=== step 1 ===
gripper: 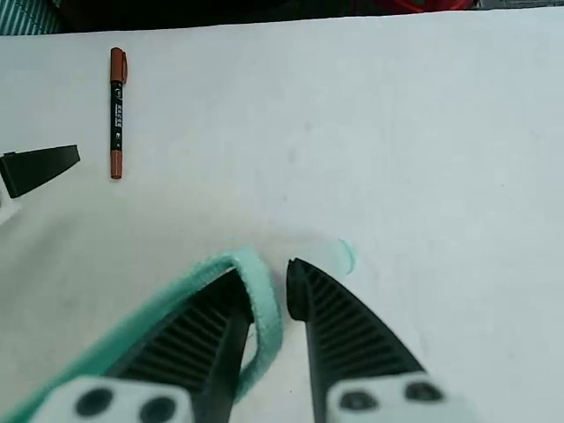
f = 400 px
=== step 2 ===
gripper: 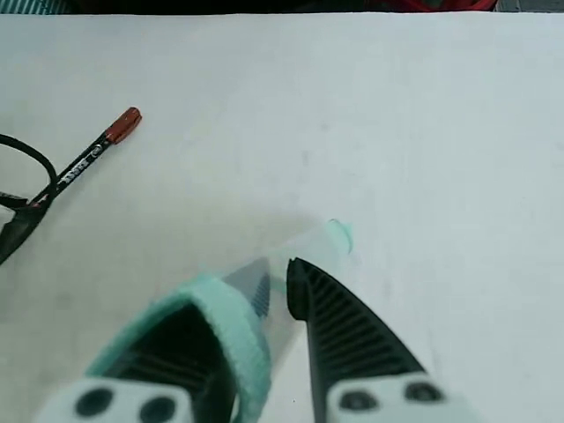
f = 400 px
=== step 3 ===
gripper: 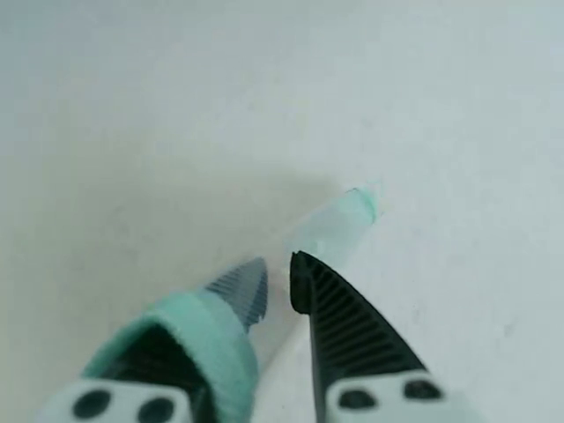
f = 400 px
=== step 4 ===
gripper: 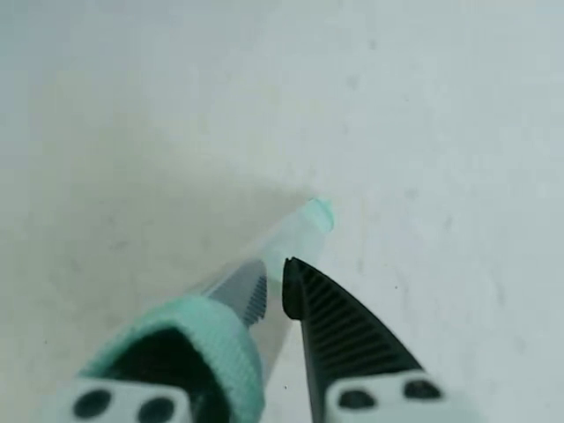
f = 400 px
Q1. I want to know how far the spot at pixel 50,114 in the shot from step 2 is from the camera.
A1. 0.289 m.

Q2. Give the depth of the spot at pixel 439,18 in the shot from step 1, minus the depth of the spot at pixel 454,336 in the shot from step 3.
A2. 0.043 m.

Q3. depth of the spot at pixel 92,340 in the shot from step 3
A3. 0.286 m.

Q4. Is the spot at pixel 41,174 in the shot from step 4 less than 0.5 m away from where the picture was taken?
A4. Yep.

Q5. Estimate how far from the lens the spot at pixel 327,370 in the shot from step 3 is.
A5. 0.088 m.

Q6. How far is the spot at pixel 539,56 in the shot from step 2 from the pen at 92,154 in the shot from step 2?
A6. 0.337 m.

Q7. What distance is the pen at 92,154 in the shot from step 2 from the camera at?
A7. 0.279 m.

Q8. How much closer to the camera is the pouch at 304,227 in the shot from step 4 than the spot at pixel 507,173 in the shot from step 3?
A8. 0.041 m.

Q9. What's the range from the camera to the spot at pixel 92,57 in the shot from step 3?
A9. 0.313 m.

